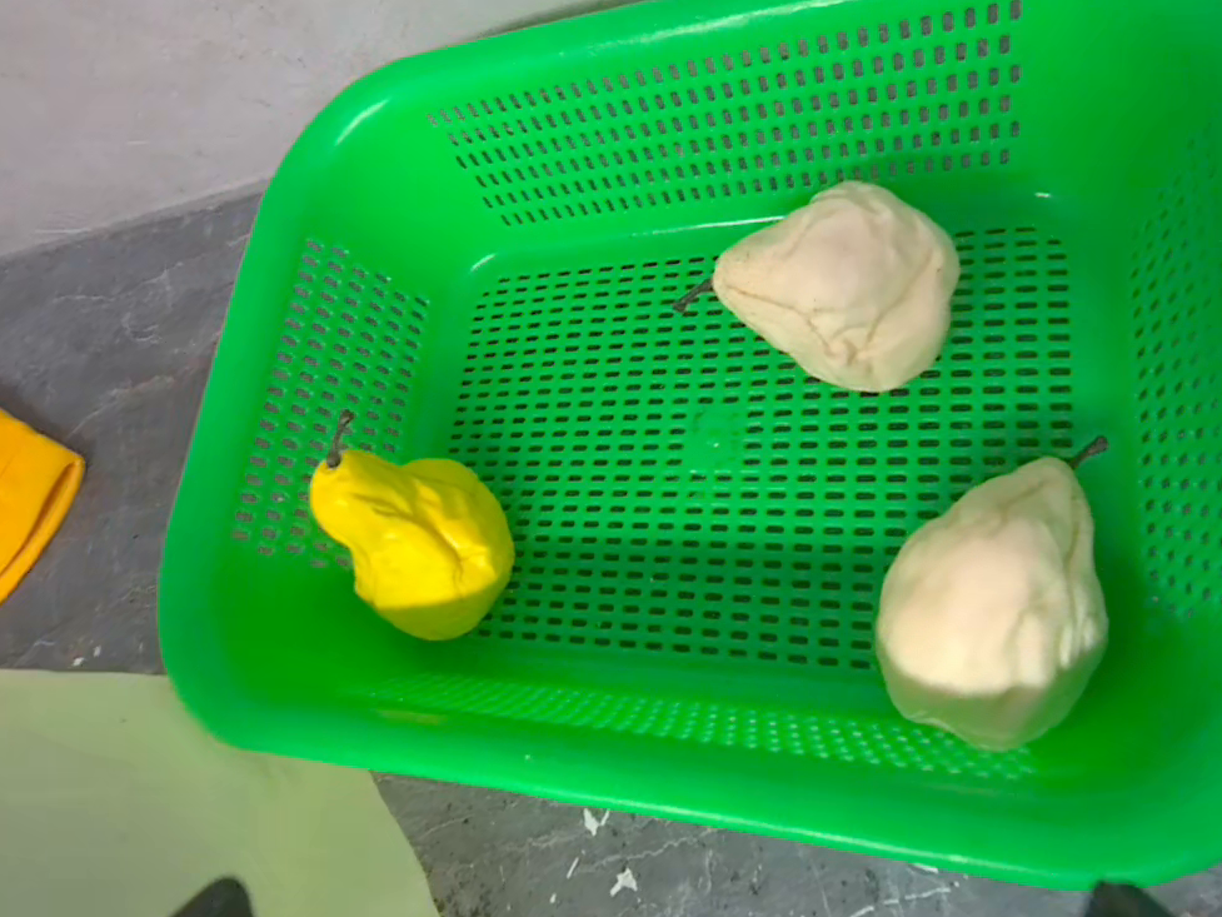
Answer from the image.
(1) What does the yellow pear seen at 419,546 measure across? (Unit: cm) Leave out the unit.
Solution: 8.4
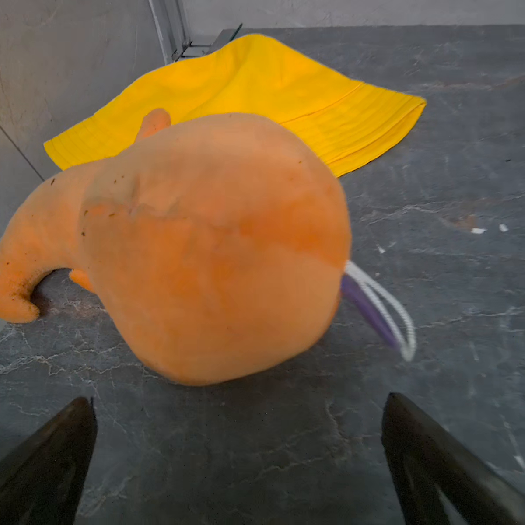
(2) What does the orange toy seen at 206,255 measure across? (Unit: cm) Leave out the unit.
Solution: 9.7
